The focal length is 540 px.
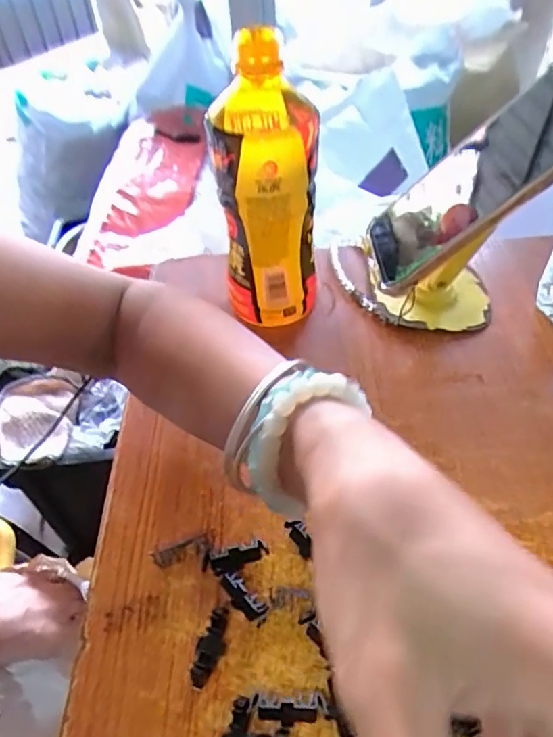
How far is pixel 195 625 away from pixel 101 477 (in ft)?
2.092

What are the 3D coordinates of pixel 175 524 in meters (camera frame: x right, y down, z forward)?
(-0.059, 0.091, 0.314)

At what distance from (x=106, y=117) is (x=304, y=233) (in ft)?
3.144

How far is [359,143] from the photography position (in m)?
0.828

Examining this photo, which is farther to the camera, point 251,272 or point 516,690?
point 251,272

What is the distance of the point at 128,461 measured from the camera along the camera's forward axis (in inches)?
13.43

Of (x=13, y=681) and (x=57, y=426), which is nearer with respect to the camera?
(x=13, y=681)

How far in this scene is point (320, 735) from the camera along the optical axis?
0.791 ft

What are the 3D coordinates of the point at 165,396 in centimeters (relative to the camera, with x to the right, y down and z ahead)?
(-5.8, 1.5, 28.4)

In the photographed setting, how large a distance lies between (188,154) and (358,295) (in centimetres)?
66.9

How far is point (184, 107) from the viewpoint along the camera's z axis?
1007 millimetres

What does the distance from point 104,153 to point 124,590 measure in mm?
1006

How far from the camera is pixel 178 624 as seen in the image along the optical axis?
277 millimetres

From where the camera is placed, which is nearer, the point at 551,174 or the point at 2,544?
the point at 551,174

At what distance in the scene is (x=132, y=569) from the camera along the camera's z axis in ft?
0.968

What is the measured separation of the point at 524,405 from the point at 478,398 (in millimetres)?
30

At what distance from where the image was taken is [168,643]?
270mm

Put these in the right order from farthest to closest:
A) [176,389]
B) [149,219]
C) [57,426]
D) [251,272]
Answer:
[149,219] → [57,426] → [251,272] → [176,389]

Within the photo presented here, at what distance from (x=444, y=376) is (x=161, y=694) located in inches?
10.26

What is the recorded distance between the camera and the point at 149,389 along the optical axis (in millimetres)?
296

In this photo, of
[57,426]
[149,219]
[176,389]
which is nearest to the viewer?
[176,389]

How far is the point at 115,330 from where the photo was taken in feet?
0.962

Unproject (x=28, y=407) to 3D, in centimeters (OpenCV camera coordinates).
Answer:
(-33.8, 5.3, 73.5)
